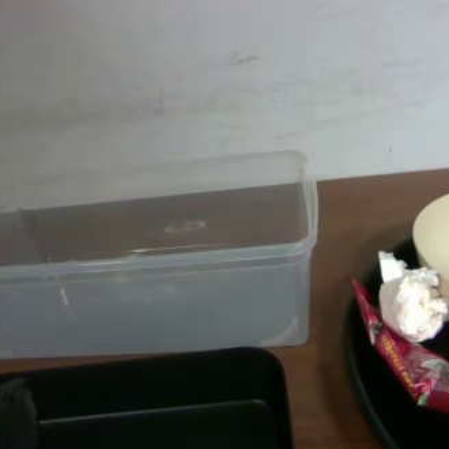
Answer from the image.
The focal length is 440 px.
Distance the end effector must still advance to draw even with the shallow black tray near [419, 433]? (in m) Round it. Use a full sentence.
The axial distance from the jaws to the shallow black tray near [419, 433] is 0.11 m.
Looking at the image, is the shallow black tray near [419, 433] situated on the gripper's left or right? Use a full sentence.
The shallow black tray near [419, 433] is positioned to the gripper's right.
